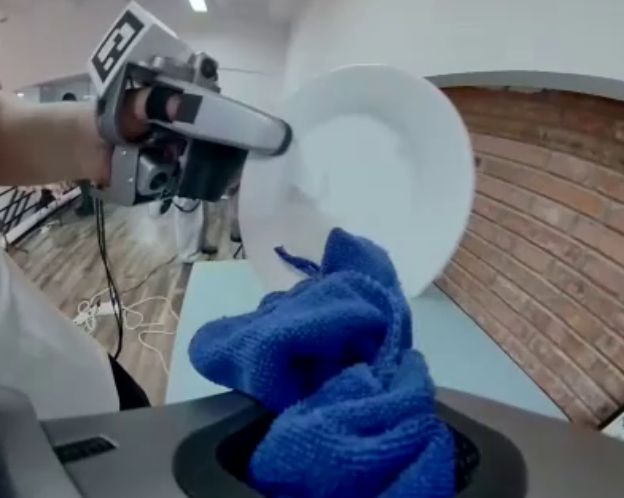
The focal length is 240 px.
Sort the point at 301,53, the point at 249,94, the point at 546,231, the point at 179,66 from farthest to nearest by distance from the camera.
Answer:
1. the point at 249,94
2. the point at 301,53
3. the point at 546,231
4. the point at 179,66

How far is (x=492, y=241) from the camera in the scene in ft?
1.845

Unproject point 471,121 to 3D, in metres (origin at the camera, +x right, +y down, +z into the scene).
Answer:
(0.485, -0.414, 0.609)

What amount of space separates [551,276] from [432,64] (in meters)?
0.700

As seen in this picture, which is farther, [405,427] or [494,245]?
[494,245]

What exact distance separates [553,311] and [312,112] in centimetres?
64.5

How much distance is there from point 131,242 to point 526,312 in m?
2.991

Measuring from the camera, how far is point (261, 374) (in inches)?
2.82

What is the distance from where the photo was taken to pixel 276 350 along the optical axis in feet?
0.240

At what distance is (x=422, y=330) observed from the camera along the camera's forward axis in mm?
581

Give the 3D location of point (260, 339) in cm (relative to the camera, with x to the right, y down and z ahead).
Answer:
(-1.7, 2.8, 7.4)

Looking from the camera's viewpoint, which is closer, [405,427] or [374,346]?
[405,427]

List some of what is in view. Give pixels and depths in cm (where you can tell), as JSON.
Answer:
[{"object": "white plate", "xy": [373, 169]}, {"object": "pale blue worktop", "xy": [478, 355], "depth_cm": 49.5}, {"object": "bunched blue cloth", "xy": [336, 400], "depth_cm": 6.8}]

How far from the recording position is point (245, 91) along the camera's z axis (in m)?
3.923

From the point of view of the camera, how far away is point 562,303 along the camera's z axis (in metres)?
0.361

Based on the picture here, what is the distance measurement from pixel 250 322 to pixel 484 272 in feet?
2.381

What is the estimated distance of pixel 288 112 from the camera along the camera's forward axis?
0.156 m

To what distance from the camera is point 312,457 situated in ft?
0.182
